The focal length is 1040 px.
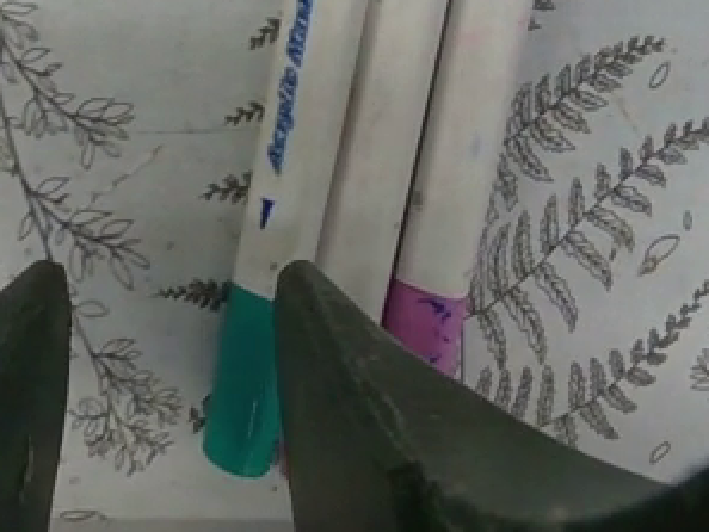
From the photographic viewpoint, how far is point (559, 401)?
0.201 metres

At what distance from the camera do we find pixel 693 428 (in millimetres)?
213

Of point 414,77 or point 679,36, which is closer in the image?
point 414,77

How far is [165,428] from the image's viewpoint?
176 mm

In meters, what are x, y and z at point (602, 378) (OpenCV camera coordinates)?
(0.044, 0.020, 0.203)

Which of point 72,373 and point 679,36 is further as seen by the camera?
point 679,36

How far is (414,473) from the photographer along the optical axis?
0.077m

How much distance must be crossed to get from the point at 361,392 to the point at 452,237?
0.078m

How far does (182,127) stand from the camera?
0.531 feet

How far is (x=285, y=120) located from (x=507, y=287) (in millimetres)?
55

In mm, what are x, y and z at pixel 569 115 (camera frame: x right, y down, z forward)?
(36, -26, 185)

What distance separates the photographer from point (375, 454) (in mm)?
83

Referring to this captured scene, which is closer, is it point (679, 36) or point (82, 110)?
point (82, 110)

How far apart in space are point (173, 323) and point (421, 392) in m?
0.081

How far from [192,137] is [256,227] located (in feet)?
0.058

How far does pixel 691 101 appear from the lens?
0.192 m

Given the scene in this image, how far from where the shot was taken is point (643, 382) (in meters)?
0.206

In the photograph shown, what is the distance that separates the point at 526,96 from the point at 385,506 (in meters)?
0.121

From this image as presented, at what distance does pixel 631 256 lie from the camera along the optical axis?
0.197 meters

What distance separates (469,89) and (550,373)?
5.9 cm

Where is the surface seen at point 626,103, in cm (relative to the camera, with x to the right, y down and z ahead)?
(4.6, -2.9, 18.8)
